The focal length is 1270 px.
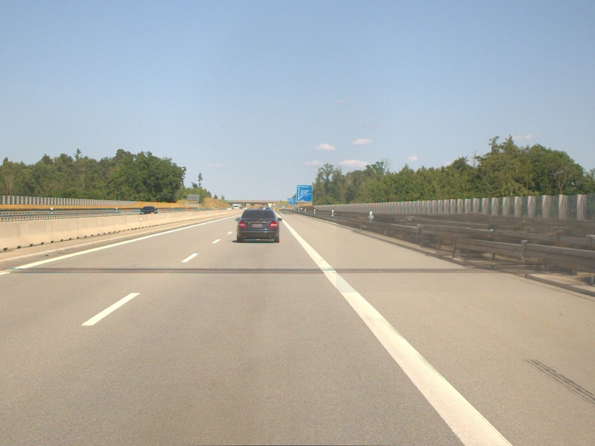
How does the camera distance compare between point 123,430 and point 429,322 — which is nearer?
point 123,430

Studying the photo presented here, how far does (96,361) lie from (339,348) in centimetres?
267

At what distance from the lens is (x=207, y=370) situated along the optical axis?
11.8 meters

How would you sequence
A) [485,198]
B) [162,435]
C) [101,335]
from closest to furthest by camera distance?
[162,435]
[101,335]
[485,198]

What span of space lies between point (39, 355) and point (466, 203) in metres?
41.5

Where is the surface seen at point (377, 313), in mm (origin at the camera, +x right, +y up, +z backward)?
(1122, -1257, -17842)

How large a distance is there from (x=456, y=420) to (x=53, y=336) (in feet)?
22.5

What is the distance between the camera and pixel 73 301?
20.2 metres

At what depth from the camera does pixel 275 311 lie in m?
18.2

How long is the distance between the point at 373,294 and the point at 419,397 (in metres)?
11.2

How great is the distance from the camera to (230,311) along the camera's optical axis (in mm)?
18311

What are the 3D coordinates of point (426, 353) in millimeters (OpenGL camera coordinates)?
(1330, -1340, -13179)

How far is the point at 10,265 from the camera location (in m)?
30.4

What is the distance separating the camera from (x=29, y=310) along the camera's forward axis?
1832 cm

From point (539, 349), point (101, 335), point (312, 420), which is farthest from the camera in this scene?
point (101, 335)

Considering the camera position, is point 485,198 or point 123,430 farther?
point 485,198

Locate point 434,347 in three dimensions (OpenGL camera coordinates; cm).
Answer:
(148, -134, -1382)

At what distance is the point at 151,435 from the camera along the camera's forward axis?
8.46 metres

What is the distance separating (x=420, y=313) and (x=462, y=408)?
8.42 meters

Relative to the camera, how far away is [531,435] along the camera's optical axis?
855cm

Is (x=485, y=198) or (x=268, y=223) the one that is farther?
(x=268, y=223)

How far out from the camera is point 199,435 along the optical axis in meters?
8.43

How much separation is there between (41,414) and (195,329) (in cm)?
632
